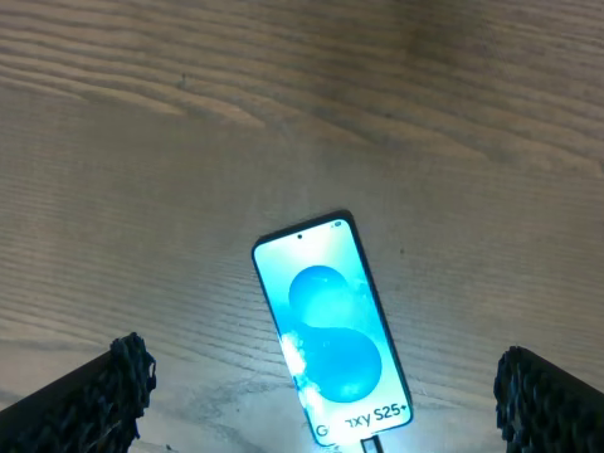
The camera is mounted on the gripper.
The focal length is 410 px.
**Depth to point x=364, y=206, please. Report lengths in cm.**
Estimated at 29.4 cm.

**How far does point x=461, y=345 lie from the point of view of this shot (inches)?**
About 11.5 in.

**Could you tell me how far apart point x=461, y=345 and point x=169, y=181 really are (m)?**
Best guess: 0.245 m.

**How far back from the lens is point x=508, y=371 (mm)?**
Around 89 mm.

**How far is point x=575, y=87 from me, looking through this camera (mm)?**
I'd estimate 277 mm.

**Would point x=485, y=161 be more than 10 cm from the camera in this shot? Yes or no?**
Yes

